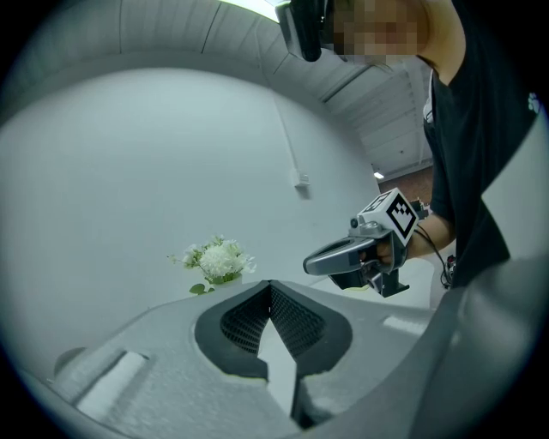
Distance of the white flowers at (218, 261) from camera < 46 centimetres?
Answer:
yes
